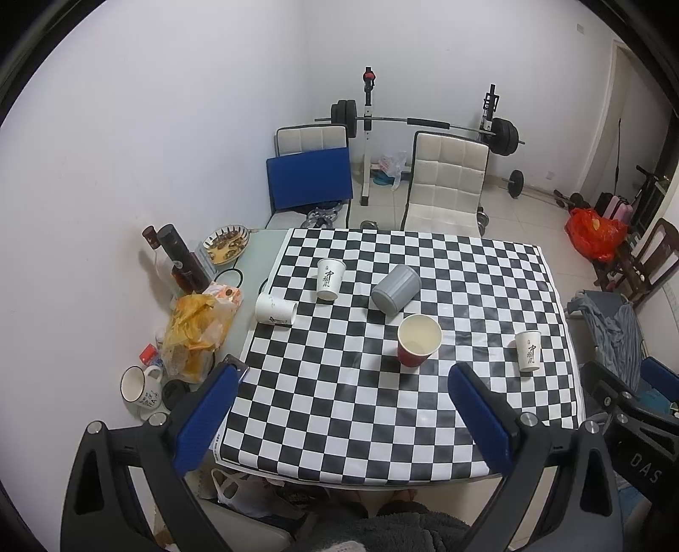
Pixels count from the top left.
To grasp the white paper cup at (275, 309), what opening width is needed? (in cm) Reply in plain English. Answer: To grasp the white paper cup at (275, 309), the gripper must open about 6.6 cm.
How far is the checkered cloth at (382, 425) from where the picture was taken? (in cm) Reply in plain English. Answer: In this image, the depth of the checkered cloth at (382, 425) is roughly 47.1 cm.
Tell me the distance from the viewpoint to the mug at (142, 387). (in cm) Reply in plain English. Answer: The mug at (142, 387) is at a depth of 45.5 cm.
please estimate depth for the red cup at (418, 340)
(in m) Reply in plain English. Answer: Relative to the camera, the red cup at (418, 340) sits at a depth of 0.481 m.
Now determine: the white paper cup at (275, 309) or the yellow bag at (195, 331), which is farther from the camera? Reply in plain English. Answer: Of the white paper cup at (275, 309) and the yellow bag at (195, 331), the one with the larger depth is the white paper cup.
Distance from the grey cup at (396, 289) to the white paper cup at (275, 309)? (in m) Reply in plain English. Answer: The estimated distance from the grey cup at (396, 289) to the white paper cup at (275, 309) is 0.277 m.
